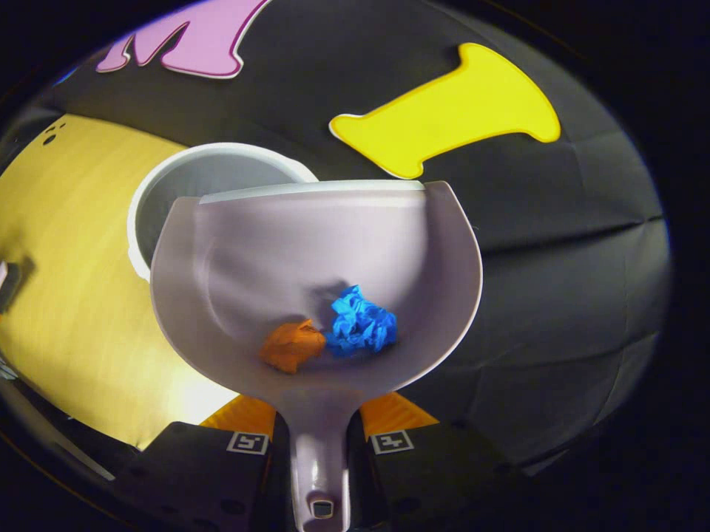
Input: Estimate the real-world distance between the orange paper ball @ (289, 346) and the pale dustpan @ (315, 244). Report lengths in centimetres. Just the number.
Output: 7.9
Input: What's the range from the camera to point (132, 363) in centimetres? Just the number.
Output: 18.1
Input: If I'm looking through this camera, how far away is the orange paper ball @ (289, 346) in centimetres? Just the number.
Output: 13.4
